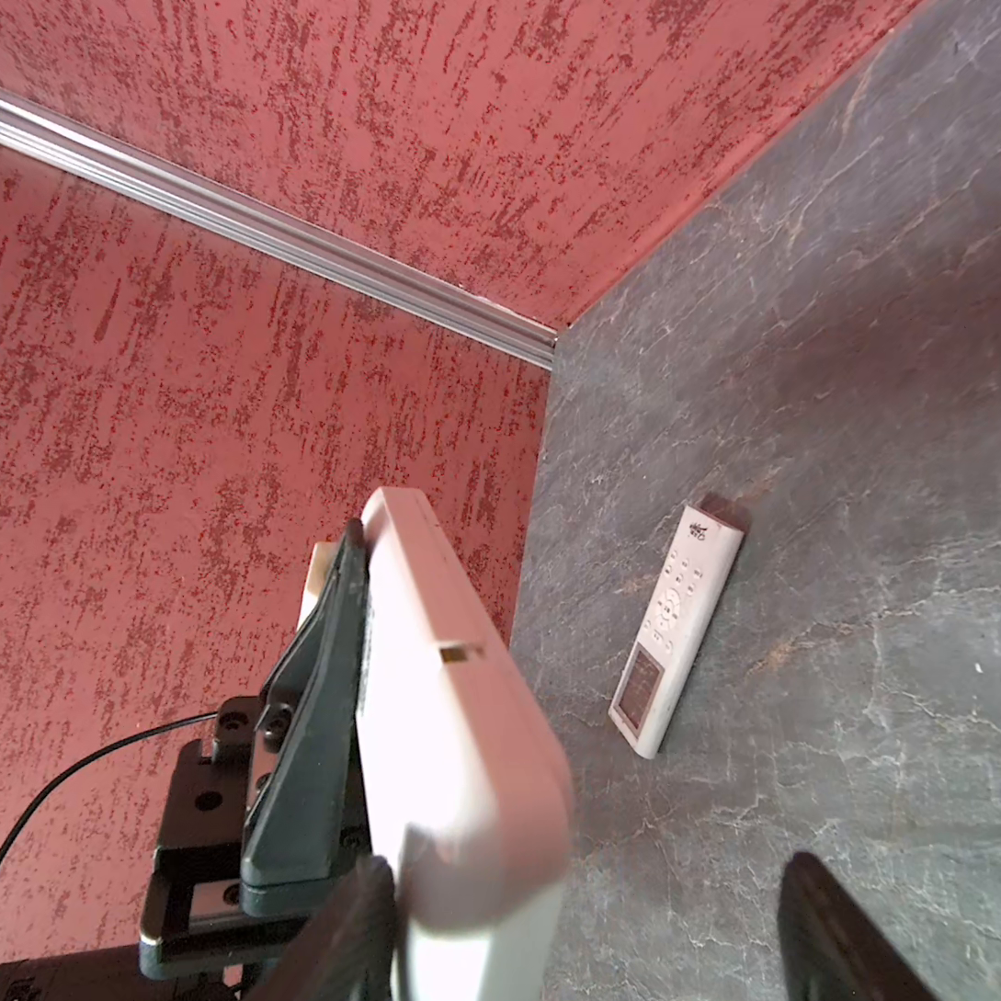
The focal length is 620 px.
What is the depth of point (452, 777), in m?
0.086
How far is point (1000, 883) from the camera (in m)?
0.230
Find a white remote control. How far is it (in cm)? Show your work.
Position in the image: (704, 549)
Endpoints: (630, 744), (715, 517)
Apparent size = √((715 - 630)² + (744 - 517)²) = 242 px
Physical size ≈ 15.4 cm
Depth = focal length × physical size / apparent size = 620 × 15.4 / 242 = 39.5 cm
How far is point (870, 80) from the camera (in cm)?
37.9
